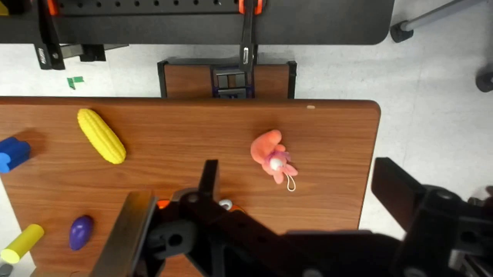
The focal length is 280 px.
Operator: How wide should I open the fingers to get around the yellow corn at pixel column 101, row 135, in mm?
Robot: 38
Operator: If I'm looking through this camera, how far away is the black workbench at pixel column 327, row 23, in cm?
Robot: 35.2
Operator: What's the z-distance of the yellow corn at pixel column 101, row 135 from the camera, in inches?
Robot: 16.4
